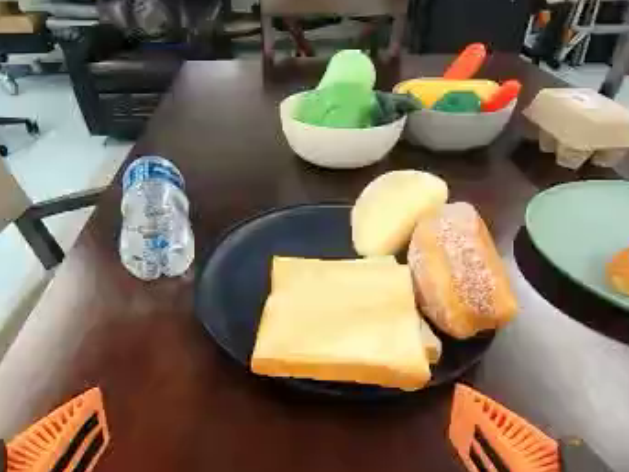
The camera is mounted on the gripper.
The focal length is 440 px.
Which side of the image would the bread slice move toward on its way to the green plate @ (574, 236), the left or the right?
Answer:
right
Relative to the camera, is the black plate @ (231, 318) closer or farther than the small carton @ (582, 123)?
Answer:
closer
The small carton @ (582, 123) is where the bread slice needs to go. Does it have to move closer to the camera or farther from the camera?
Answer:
farther
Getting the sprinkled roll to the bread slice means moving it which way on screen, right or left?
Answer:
left
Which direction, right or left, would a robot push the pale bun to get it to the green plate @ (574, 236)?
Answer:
right
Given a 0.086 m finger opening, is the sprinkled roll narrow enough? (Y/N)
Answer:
Y
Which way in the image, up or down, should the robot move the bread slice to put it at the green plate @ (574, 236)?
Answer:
up
